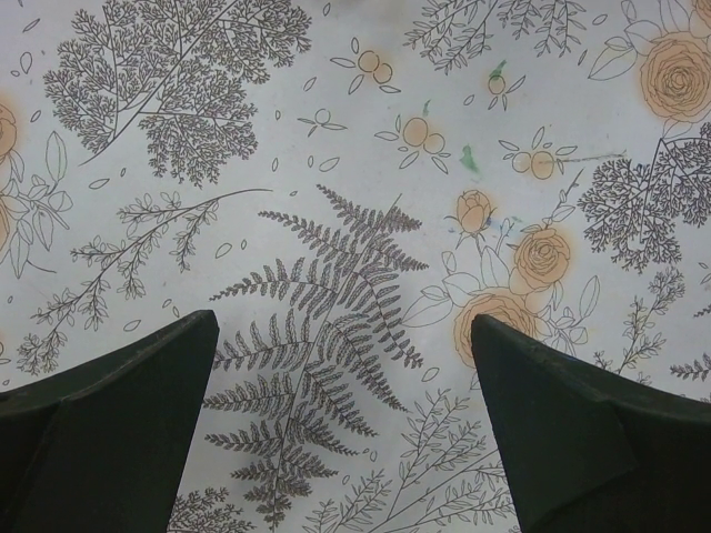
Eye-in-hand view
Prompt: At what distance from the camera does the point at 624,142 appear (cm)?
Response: 20 centimeters

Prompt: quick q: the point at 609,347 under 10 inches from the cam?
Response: yes

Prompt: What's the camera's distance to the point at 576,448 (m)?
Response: 0.08 meters

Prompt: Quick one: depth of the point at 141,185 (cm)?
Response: 19 centimeters

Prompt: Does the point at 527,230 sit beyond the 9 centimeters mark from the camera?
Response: yes

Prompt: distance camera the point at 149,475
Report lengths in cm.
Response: 10 centimeters

